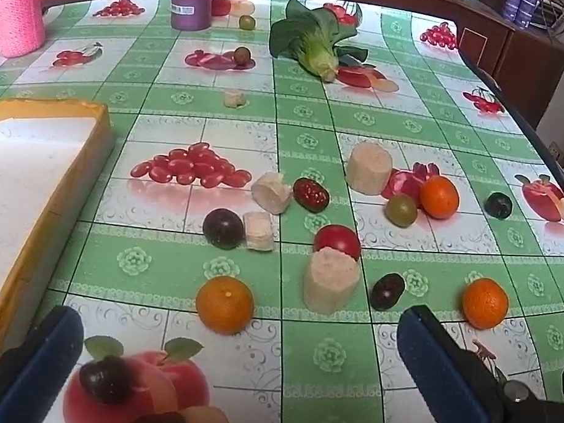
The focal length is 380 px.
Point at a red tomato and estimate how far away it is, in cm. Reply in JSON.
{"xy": [337, 240], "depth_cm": 23.4}
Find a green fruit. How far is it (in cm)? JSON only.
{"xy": [402, 210], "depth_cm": 26.7}
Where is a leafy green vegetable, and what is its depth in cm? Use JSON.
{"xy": [316, 40], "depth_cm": 42.6}
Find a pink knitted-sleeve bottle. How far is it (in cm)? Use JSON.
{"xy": [16, 3], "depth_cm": 40.1}
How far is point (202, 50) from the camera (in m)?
0.475
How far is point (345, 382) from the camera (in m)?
0.190
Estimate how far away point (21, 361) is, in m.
0.075
